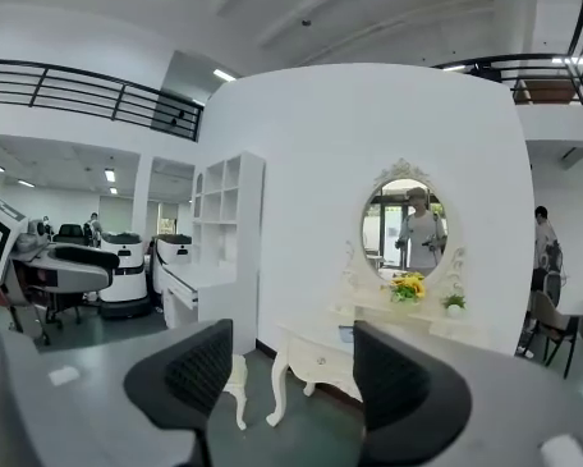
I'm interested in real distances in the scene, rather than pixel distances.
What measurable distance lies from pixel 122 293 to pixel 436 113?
3.562 metres

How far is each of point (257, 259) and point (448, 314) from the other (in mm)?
1513

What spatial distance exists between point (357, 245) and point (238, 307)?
1200 mm

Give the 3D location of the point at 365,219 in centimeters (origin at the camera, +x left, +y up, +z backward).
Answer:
(-43.4, 8.1, -109.3)

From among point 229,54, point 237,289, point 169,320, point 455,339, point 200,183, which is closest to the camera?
point 455,339

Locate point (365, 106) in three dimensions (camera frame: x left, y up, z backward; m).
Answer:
(-0.493, 0.842, -1.093)

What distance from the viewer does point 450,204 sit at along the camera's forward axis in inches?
30.54

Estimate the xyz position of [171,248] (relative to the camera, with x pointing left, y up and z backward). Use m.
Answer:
(1.688, -0.227, -2.466)

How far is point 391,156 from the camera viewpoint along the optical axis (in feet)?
3.225

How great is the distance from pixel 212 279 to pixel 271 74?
2.356 metres

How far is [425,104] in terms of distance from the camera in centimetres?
84.1

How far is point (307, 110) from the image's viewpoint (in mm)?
1454

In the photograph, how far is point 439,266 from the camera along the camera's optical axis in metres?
0.803

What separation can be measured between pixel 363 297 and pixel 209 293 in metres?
1.145

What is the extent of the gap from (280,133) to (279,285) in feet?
4.607

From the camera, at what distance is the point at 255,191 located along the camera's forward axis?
5.743 feet

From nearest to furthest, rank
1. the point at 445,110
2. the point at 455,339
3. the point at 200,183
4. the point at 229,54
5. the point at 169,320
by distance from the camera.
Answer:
the point at 455,339, the point at 445,110, the point at 169,320, the point at 200,183, the point at 229,54

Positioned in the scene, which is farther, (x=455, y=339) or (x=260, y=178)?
(x=260, y=178)

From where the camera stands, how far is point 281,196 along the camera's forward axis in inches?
64.84

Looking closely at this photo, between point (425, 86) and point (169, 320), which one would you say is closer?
point (425, 86)

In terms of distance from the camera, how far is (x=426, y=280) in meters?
0.841

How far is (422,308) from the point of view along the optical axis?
32.06 inches

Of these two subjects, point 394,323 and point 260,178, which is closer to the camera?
point 394,323
